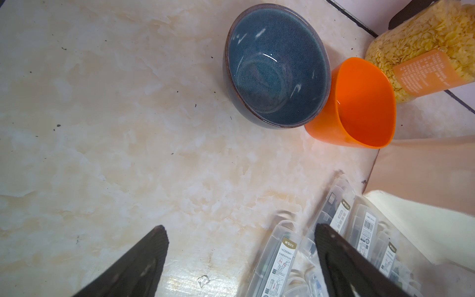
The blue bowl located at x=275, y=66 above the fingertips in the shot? Yes.
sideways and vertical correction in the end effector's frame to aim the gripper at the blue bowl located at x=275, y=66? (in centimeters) Right by 5 cm; up by 7 cm.
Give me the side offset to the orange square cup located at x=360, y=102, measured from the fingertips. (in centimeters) Right by 20 cm.
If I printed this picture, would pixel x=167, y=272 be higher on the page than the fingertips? No.
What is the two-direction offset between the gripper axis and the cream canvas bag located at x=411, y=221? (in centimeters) Right by 30 cm; down by 16 cm.
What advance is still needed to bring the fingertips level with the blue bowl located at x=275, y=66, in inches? 8 in.
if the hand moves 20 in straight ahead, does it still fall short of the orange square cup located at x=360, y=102 No.
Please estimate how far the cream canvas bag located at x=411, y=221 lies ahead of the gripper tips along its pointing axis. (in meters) 0.14 m.
